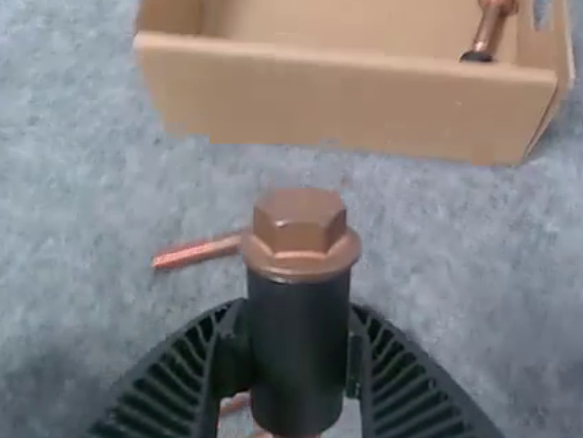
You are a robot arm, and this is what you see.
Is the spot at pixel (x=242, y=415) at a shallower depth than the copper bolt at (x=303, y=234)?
No.
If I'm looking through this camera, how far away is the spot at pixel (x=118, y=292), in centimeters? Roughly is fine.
Depth: 29 centimeters.
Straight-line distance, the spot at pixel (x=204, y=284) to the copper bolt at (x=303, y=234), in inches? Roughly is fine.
Looks like 8 inches.
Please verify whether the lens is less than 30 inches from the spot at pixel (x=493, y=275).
Yes.
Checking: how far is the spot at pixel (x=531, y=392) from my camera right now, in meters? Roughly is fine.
Depth: 0.26 meters.
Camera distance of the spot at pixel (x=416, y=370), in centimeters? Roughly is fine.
Around 10 centimeters.
